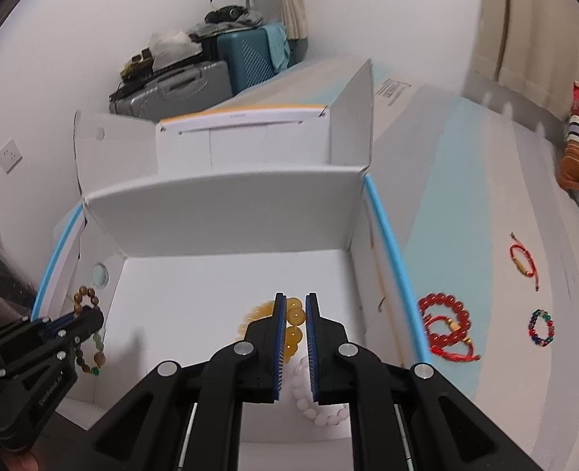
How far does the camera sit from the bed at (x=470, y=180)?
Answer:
421 millimeters
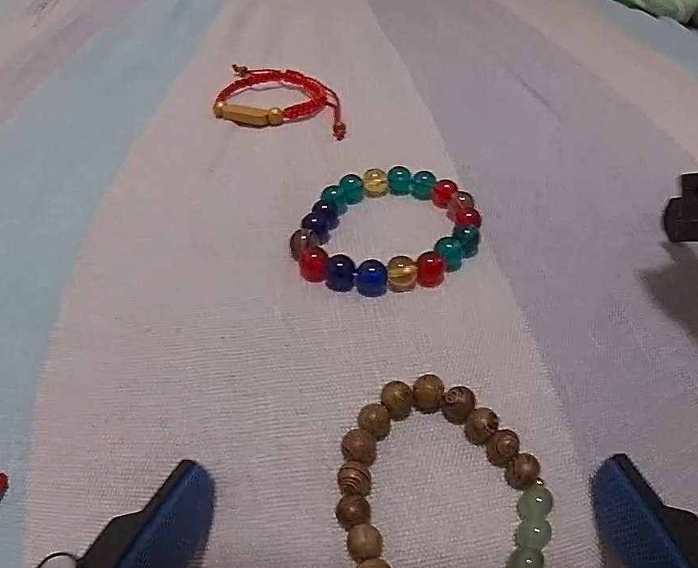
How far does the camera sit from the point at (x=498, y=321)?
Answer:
143 millimeters
